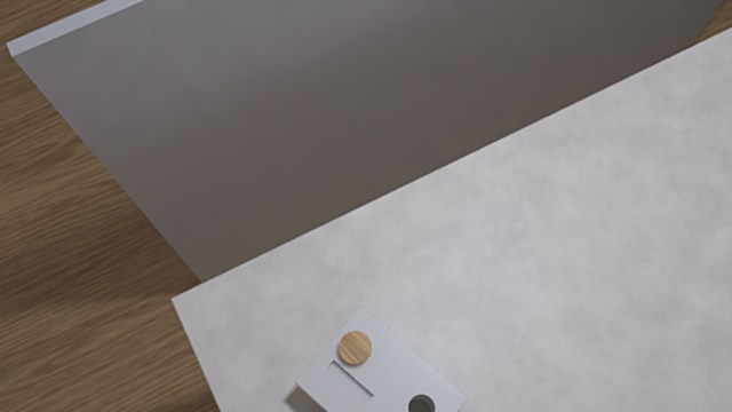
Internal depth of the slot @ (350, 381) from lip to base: 1 cm
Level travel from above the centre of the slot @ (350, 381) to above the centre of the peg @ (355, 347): 4 cm
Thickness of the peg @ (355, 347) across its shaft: 5 cm
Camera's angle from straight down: 18°
